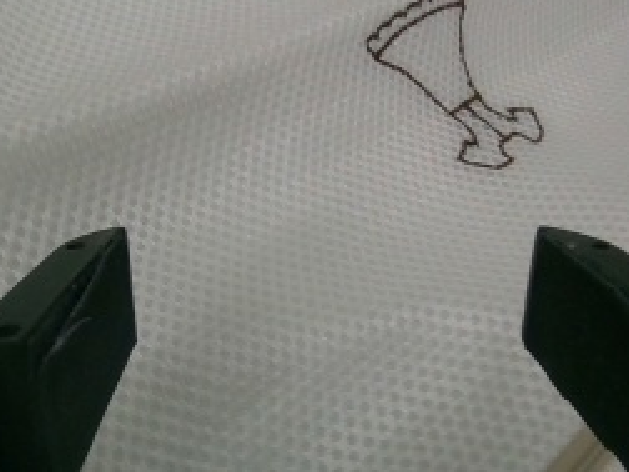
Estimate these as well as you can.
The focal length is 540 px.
Depth to point 228,268, please. Measure in millimetres. 156 millimetres
Quick one: depth of point 388,173? Measure in millimetres. 185 millimetres
Need depth of point 235,216 from the camera. Measure in millimetres. 164 millimetres
Give me the depth of point 313,445. Measure in millimetres. 140 millimetres
So how far is point 163,448 from point 425,226? Measure in millimetres. 103 millimetres
Along the viewing direction, how far away is point 425,63? Measure in millimetres. 208 millimetres
